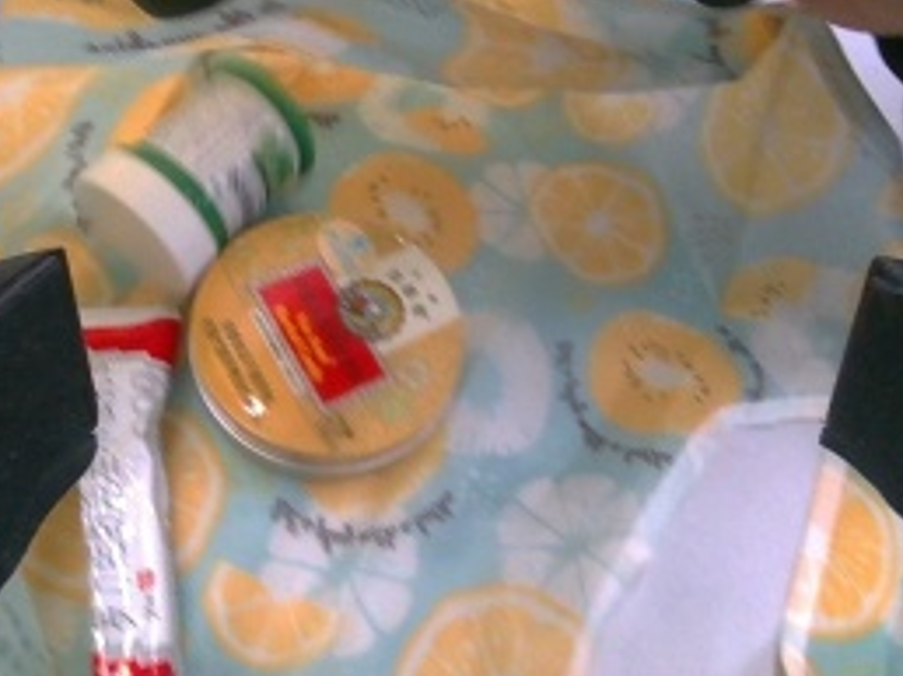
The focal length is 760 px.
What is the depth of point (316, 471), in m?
0.193
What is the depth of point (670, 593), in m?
0.205
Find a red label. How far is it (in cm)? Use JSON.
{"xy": [334, 355], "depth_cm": 19.3}
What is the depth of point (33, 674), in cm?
16.4
